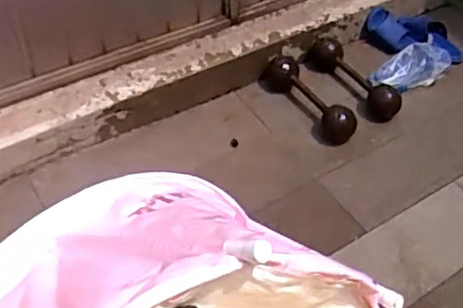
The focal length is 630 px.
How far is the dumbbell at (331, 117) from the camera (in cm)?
181.3
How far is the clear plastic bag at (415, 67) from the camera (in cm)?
196.7
